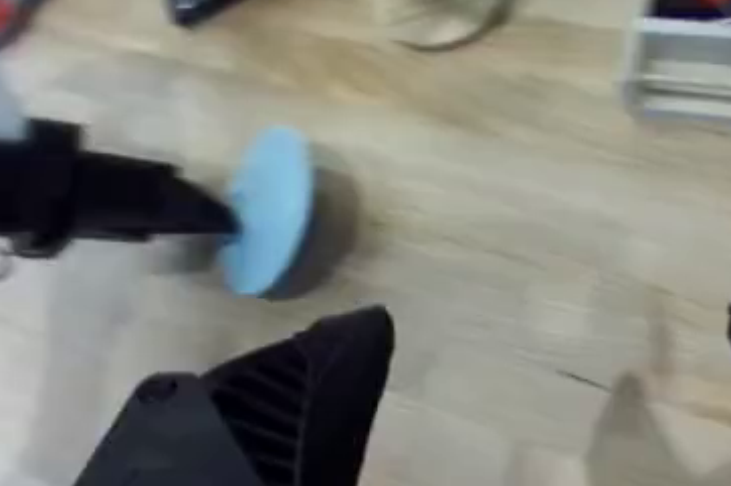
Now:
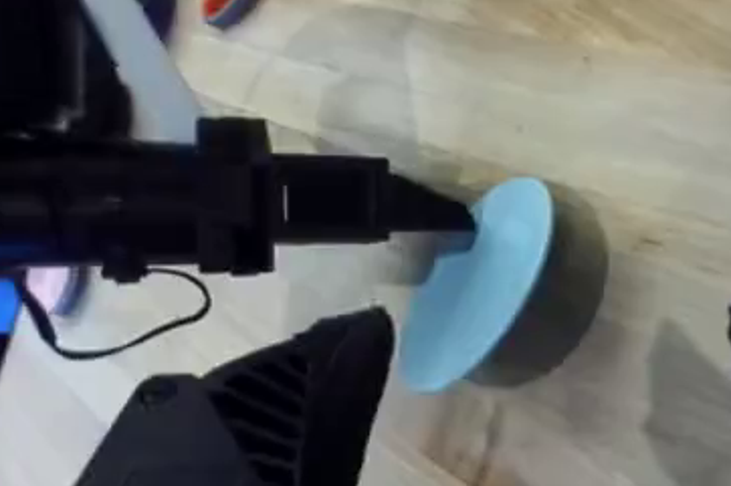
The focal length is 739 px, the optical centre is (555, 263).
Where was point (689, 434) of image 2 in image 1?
[402, 344]
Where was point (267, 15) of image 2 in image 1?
[35, 48]
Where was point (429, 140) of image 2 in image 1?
[198, 158]
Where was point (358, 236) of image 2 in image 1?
[155, 213]
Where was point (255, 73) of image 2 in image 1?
[16, 98]
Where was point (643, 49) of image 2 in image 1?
[371, 100]
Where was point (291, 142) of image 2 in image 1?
hidden
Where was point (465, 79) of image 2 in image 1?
[233, 113]
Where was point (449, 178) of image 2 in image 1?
[216, 188]
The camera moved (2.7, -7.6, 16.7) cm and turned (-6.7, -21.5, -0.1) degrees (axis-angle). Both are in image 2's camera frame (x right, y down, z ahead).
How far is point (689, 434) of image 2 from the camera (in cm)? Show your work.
Match in image 1: (402, 344)
Lens distortion: small
Without the rotation = (402, 344) rotated by (6.7, 21.5, 0.1) degrees = (683, 256)
Disparity in y = 256 - 434 = -178 px
Pixels from centre = 256 - 263 = -7 px
Depth = (focal length * move down - pixels from centre * move ahead) / disparity = (739 * (-7.6) - (-7) * 16.7) / (-178) = (-5616.4 - (-116.9)) / (-178) = -5499.5 / (-178) = 30.9 cm
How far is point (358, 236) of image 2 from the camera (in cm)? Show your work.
Match in image 1: (155, 213)
Lens distortion: small
Without the rotation = (155, 213) rotated by (6.7, 21.5, 0.1) degrees = (463, 135)
Disparity in x = 463 - 358 = 105 px
Pixels from centre = 463 - 555 = -92 px
Depth = (focal length * move right - pixels from centre * move ahead) / disparity = (739 * 2.7 - (-92) * 16.7) / 105 = (1995.3 - (-1536.4)) / 105 = 3531.7 / 105 = 33.6 cm
